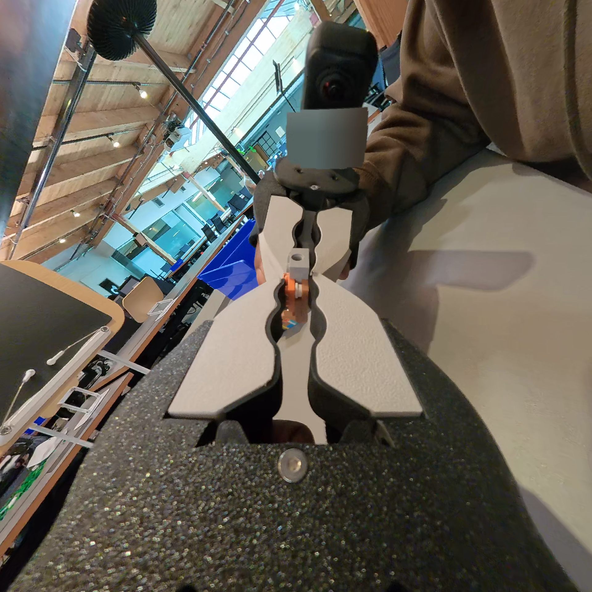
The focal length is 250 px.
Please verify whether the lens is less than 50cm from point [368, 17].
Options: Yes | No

No

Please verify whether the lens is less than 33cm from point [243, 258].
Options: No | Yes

No

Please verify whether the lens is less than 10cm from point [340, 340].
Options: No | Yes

Yes

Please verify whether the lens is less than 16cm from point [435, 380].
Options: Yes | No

Yes

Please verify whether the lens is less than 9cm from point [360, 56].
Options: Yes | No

No

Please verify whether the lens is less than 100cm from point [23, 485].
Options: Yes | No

No

